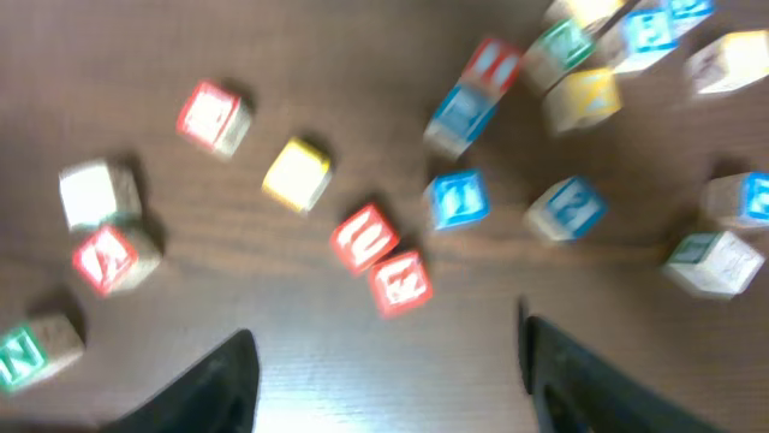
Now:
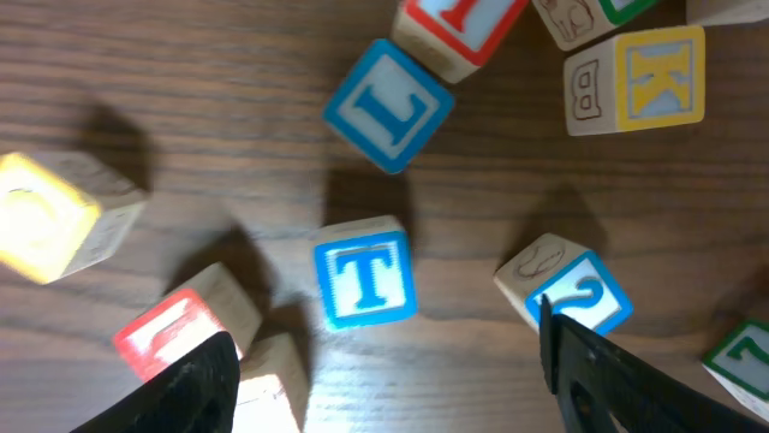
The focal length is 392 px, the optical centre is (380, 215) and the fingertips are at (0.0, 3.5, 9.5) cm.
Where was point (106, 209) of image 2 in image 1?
[328, 170]
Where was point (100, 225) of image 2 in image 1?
[323, 180]
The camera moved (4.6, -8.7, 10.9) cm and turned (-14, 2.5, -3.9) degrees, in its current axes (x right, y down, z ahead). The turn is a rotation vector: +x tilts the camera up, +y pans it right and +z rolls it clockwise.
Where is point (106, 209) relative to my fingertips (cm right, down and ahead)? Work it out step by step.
In image 1: (328, 170)
Lens distortion: small
With the camera's turn undone = (328, 170) rotated by (14, -2.5, 3.9) degrees = (313, 63)
Shift in x = 313 − 106 = 207 px
Pixels from centre = 313 − 380 = -67 px
Depth = (focal length × move right − pixels from centre × move ahead) ÷ shift = (392 × 4.6 − (-67) × 10.9) ÷ 207 = (1803.2 − (-730.3)) ÷ 207 = 2533.5 ÷ 207 = 12.2 cm
Right of the camera = (x − centre x) × depth ÷ focal length = (106 − 380) × 12.2 ÷ 392 = -8.5 cm
Down from the camera = (y − centre y) × depth ÷ focal length = (209 − 215) × 12.2 ÷ 392 = -0.2 cm
From the fingertips = (right, down, depth) − fingertips = (-8.5, -0.2, 12.2) − (0.0, 3.5, 9.5) = (-8.5, -3.7, 2.7) cm
Would the fingertips close on that exact spot? no
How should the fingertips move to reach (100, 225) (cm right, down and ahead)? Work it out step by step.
In image 1: (323, 180)
Lens distortion: small
With the camera's turn undone = (323, 180) rotated by (14, -2.5, 3.9) degrees = (308, 74)
Shift in x = 308 − 100 = 208 px
Pixels from centre = 308 − 380 = -72 px
Depth = (focal length × move right − pixels from centre × move ahead) ÷ shift = (392 × 4.6 − (-72) × 10.9) ÷ 208 = (1803.2 − (-784.8)) ÷ 208 = 2588 ÷ 208 = 12.4 cm
Right of the camera = (x − centre x) × depth ÷ focal length = (100 − 380) × 12.4 ÷ 392 = -8.9 cm
Down from the camera = (y − centre y) × depth ÷ focal length = (225 − 215) × 12.4 ÷ 392 = 0.3 cm
From the fingertips = (right, down, depth) − fingertips = (-8.9, 0.3, 12.4) − (0.0, 3.5, 9.5) = (-8.9, -3.2, 2.9) cm
Would the fingertips close on that exact spot? no
